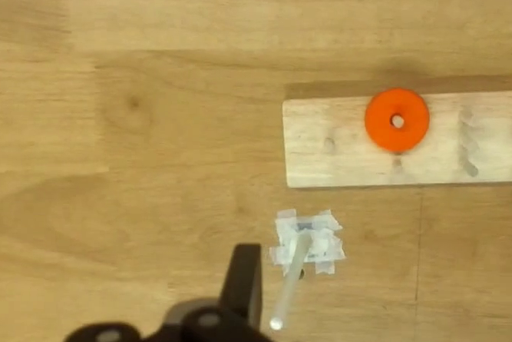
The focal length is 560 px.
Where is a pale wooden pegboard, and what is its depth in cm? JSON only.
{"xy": [335, 159], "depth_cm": 35.7}
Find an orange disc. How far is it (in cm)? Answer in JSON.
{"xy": [397, 113], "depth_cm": 33.6}
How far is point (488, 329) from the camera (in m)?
0.387
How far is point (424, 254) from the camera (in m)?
0.376
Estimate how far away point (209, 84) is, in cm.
35.4
